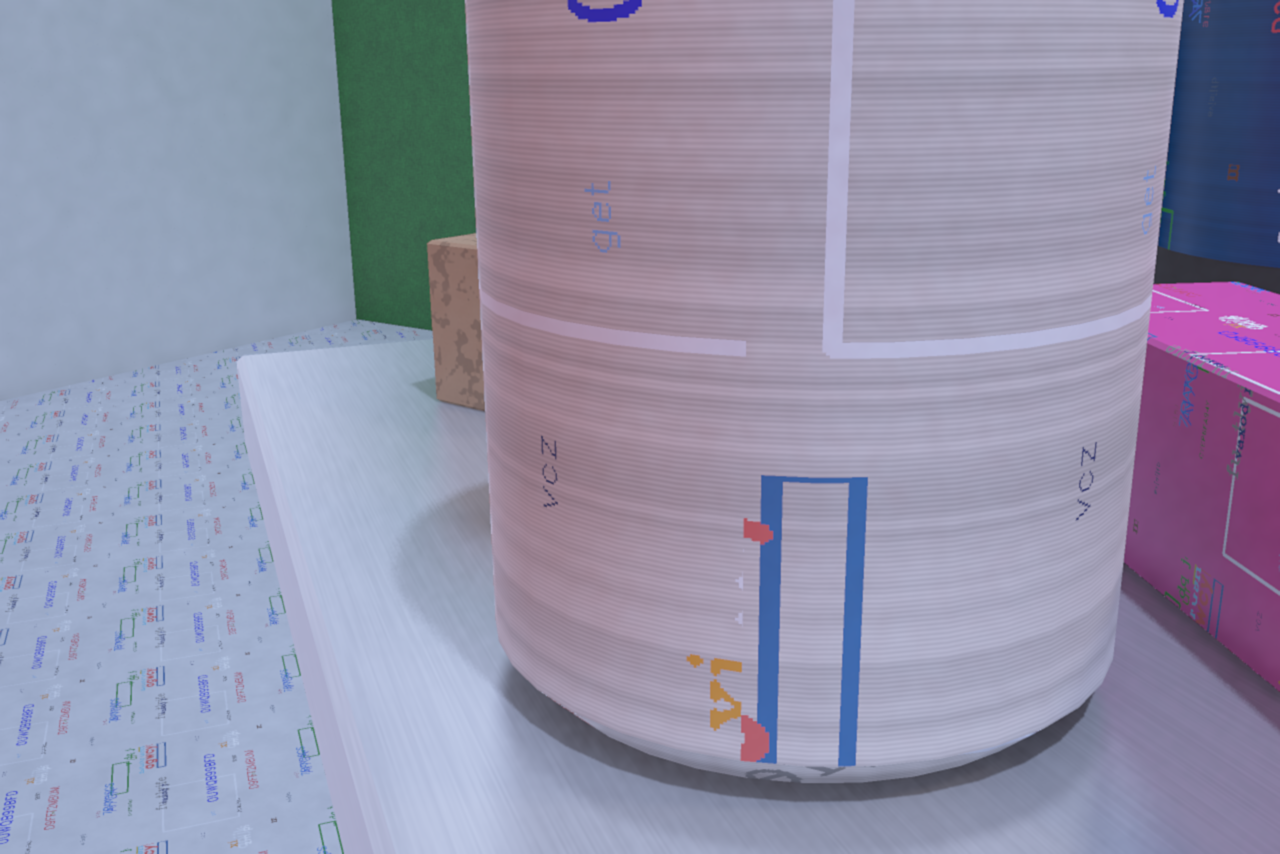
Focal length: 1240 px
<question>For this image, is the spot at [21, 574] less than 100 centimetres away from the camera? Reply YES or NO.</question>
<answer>NO</answer>
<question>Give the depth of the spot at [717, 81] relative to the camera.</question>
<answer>12 centimetres</answer>
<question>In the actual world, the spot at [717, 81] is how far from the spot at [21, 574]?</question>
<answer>244 centimetres</answer>
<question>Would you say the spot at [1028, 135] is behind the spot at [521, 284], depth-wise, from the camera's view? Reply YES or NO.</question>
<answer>NO</answer>
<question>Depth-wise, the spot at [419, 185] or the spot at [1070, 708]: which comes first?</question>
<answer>the spot at [1070, 708]</answer>
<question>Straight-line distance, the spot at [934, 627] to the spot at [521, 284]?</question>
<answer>6 centimetres</answer>
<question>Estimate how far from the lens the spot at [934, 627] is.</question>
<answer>14 centimetres</answer>
